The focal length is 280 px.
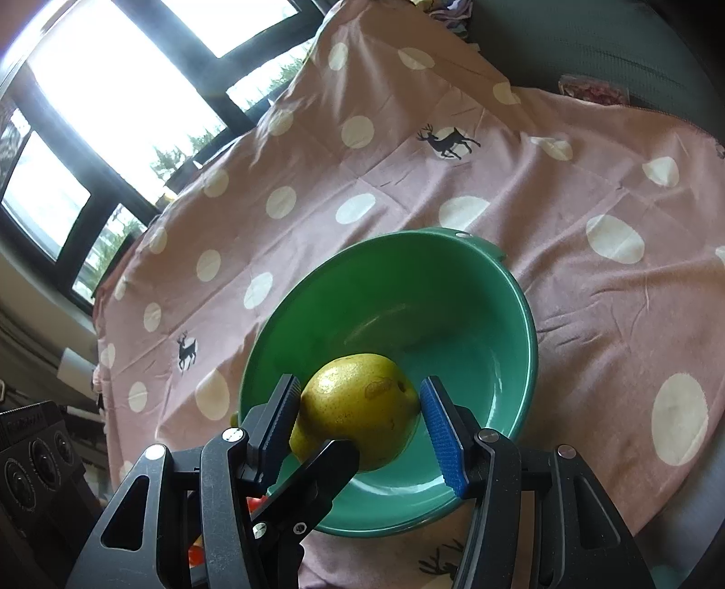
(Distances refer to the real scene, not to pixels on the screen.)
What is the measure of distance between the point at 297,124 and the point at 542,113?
1.547ft

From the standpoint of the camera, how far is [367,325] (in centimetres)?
25.5

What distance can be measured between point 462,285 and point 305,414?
0.14 metres

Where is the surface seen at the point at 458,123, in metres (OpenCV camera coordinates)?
(0.164, -0.311, 0.370)

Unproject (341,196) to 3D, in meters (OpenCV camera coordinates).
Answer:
(-0.032, -0.191, 0.443)

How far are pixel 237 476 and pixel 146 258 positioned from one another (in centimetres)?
70.1

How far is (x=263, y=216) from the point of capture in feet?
1.66

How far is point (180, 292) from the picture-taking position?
518mm

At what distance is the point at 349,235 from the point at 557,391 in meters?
0.30

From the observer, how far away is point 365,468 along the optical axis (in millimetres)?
104

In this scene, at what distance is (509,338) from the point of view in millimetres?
152

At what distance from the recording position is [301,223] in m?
0.46

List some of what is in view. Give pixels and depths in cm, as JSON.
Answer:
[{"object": "pear", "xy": [354, 399], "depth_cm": 10.4}, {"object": "bowl", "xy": [408, 295], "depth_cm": 23.5}]

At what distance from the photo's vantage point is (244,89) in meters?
0.86

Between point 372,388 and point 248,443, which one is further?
point 372,388

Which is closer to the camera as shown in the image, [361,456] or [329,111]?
[361,456]

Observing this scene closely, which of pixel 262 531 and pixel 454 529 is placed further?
pixel 454 529

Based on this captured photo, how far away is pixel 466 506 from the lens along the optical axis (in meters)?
0.14
